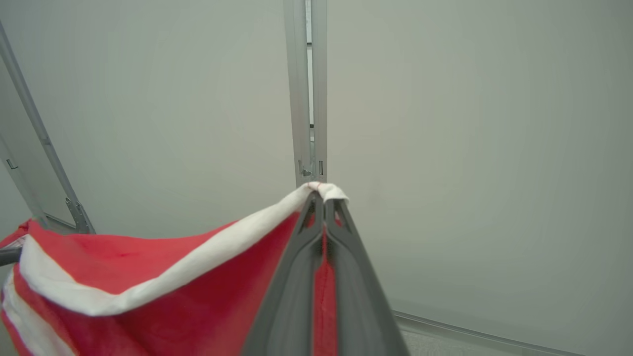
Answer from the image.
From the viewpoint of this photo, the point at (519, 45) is 32.1 centimeters away.
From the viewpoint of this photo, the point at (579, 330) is 46.3 centimeters away.
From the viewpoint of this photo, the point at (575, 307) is 44.6 centimeters away.
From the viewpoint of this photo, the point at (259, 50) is 43.8 centimeters away.
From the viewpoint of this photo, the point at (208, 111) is 52.7 centimeters away.
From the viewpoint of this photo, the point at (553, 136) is 35.5 centimeters away.
